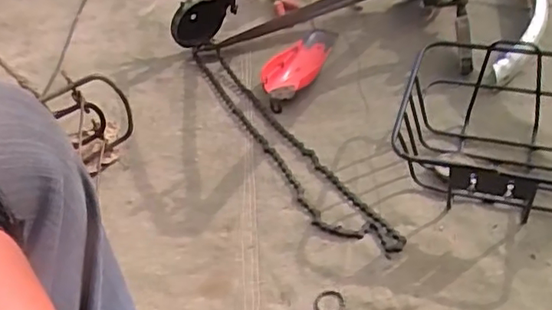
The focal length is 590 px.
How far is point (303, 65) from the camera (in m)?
0.966
